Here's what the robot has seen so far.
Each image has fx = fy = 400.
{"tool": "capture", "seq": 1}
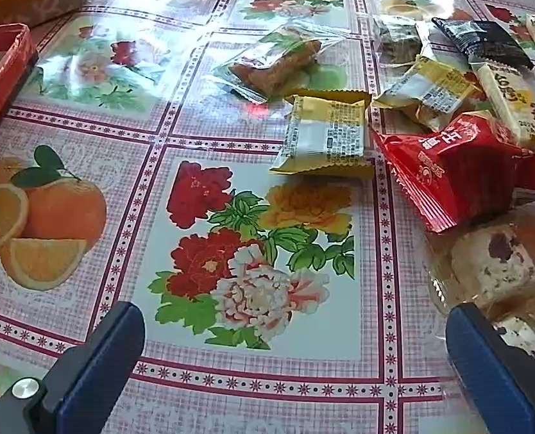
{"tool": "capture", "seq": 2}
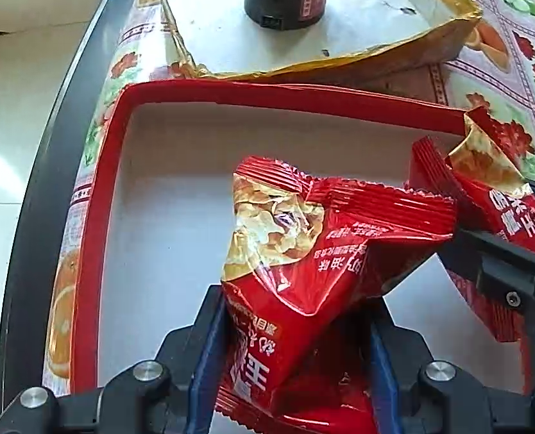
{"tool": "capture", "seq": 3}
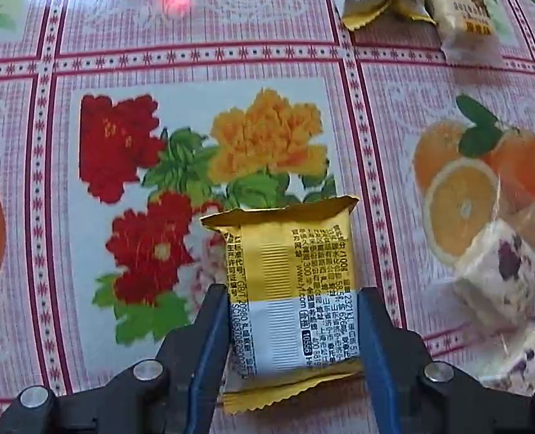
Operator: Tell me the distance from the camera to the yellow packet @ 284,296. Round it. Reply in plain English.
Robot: The depth is 0.11 m.
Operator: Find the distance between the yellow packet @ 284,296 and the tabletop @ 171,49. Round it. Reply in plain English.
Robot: 0.10 m
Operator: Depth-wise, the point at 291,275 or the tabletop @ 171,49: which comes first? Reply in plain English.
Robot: The point at 291,275 is the nearer one.
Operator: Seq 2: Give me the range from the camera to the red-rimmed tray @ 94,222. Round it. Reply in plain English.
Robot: 0.16 m.
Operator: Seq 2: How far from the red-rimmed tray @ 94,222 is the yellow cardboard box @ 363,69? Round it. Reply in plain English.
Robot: Roughly 0.15 m in a straight line.
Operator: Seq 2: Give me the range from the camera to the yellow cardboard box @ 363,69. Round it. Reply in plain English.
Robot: 0.19 m, roughly.
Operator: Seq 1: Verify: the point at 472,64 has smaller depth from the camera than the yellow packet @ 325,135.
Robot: Nope
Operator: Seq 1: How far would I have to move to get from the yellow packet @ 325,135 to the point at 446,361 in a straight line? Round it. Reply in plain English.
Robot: roughly 0.11 m
